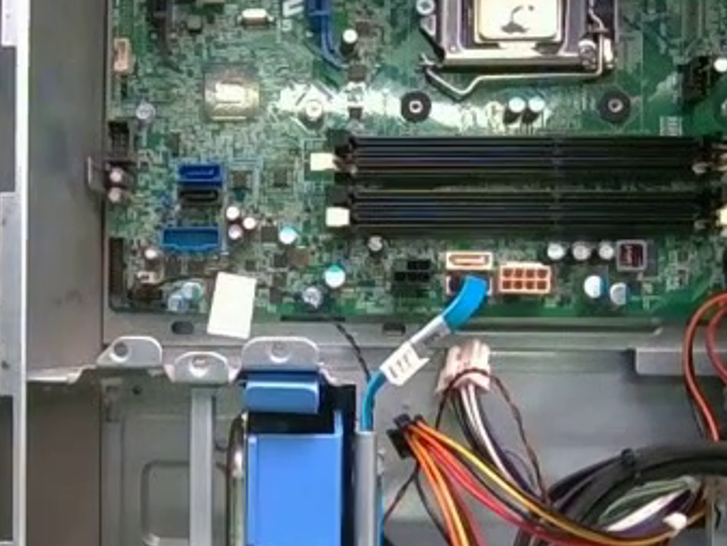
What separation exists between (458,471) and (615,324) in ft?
0.36

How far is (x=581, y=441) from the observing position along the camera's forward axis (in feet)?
1.14

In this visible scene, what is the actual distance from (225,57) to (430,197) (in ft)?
0.32

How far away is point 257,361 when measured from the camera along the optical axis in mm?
191

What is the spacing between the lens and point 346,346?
0.34 metres

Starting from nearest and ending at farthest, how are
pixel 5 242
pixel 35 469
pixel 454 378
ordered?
pixel 5 242
pixel 35 469
pixel 454 378

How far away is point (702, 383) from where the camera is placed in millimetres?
340

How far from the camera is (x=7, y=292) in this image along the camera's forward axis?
0.18 meters

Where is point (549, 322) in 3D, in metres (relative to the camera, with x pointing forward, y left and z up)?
(0.341, -0.071, -0.020)

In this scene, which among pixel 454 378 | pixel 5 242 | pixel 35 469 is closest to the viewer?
pixel 5 242

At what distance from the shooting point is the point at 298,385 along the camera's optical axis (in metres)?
0.19

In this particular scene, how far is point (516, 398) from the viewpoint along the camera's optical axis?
346 mm

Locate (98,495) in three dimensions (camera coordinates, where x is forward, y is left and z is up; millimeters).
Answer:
(331, 107, -90)

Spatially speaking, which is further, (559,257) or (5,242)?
(559,257)

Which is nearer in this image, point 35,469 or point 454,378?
point 35,469

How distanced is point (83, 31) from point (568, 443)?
24.7cm

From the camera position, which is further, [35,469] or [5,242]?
[35,469]

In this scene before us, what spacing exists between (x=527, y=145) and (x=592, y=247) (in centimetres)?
4.6

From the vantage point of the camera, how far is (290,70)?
34.4 centimetres

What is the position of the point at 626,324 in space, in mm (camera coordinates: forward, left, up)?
(347, -102, -21)

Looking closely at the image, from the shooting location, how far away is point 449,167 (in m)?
0.34

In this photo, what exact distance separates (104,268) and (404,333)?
124mm

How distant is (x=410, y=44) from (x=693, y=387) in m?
0.17
